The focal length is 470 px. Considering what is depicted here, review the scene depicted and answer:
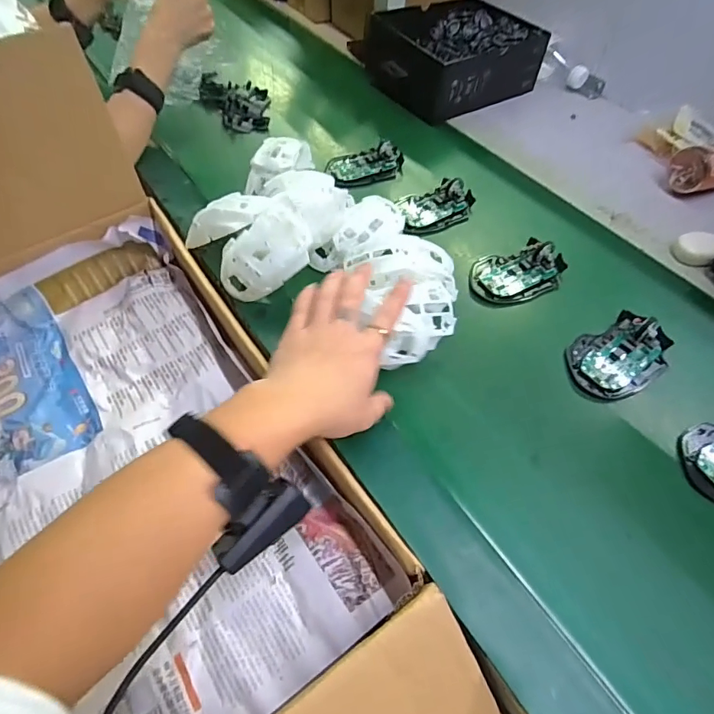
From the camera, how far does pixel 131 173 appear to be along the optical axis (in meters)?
0.52

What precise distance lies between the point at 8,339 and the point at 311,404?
0.40m

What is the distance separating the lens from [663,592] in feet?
1.18

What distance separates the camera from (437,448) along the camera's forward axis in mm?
417

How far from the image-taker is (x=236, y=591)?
368 mm

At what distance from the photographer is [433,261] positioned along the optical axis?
19.19 inches

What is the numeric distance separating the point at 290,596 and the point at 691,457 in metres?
0.36

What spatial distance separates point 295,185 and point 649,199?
48.5cm

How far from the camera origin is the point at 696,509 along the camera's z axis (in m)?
0.38

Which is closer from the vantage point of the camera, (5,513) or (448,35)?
(5,513)

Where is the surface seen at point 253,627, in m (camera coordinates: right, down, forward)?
(-0.079, 0.205, 0.357)

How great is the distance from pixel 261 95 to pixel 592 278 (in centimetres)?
59.6

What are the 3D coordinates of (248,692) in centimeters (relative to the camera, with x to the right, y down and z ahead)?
(-7.7, 23.8, 33.3)

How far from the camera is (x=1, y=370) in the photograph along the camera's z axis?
0.49 metres

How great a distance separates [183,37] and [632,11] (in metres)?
0.75

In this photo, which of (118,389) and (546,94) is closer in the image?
(118,389)

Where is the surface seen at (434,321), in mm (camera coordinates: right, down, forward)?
(76, -35, 459)

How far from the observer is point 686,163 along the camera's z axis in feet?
2.04

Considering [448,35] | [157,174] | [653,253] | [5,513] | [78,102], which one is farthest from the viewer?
[448,35]

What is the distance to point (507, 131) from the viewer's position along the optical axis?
2.385ft

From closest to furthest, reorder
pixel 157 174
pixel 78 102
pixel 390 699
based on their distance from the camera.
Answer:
1. pixel 390 699
2. pixel 78 102
3. pixel 157 174

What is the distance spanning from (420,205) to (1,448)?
0.53 m

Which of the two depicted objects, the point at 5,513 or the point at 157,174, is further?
the point at 157,174
